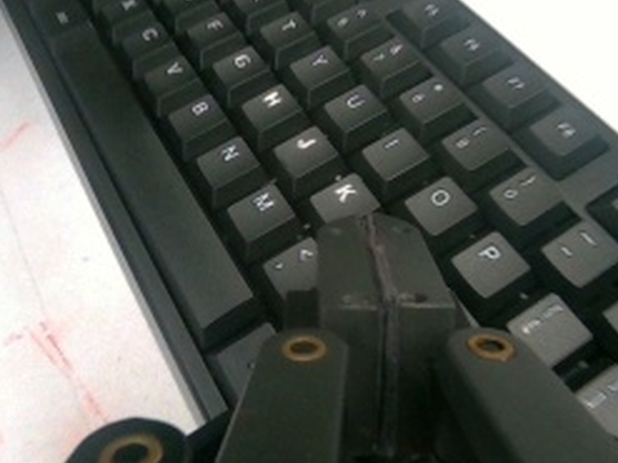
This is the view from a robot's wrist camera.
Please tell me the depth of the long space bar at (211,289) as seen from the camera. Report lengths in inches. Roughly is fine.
5 in

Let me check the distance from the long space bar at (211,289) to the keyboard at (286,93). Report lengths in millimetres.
62 mm

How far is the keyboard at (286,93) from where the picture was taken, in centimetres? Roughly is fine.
16 cm

